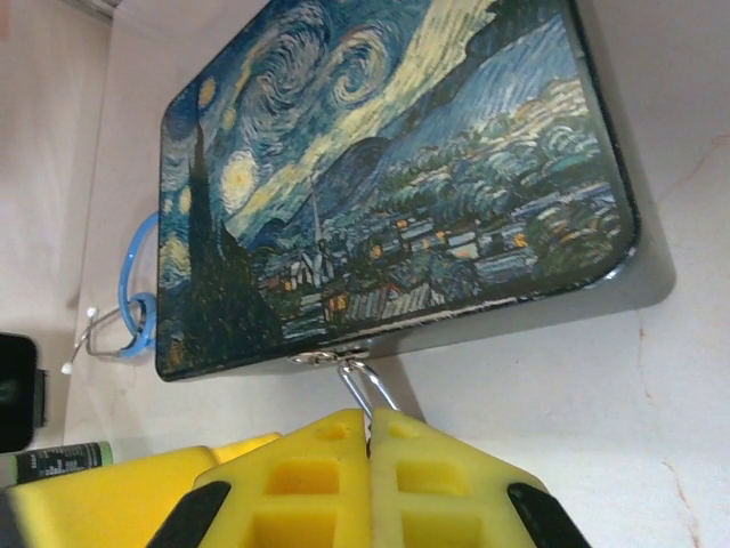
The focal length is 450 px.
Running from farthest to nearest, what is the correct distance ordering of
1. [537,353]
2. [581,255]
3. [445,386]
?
[445,386], [537,353], [581,255]

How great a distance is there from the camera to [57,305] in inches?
25.29

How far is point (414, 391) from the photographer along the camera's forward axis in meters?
0.236

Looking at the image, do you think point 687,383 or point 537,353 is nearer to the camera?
point 687,383

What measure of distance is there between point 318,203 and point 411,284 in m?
0.057

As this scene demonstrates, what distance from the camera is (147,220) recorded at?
470mm

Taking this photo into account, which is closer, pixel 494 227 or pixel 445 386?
pixel 494 227

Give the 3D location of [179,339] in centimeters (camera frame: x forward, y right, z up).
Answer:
(23.7, -9.7, -3.5)

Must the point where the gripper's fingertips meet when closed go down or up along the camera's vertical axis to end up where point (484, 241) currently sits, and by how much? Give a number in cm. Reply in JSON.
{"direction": "up", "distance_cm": 4.3}

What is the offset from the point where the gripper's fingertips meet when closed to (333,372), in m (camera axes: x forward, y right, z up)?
(0.183, -0.019, -0.027)

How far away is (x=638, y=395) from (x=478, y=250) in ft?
0.323

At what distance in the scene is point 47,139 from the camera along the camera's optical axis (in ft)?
2.137

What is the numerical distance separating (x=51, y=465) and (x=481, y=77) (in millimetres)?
515

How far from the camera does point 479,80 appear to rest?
13.5 cm

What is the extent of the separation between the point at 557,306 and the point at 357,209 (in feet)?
0.244

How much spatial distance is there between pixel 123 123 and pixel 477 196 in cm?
61.8

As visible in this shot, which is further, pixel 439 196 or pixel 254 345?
pixel 254 345

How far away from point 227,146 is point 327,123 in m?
0.076

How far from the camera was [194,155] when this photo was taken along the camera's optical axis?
25.5 centimetres

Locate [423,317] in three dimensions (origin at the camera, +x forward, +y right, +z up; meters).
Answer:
(0.137, 0.019, -0.013)

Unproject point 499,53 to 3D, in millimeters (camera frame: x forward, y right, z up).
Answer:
(132, 40, 65)

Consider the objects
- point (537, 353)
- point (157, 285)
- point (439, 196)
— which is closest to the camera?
point (439, 196)

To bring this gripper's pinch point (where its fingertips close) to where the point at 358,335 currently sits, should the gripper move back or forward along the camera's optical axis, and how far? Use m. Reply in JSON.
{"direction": "forward", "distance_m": 0.061}

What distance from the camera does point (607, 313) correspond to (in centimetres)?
17.8

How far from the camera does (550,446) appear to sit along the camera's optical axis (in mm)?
188

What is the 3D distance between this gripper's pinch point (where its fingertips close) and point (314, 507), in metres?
0.036

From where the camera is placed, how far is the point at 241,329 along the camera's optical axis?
201 mm
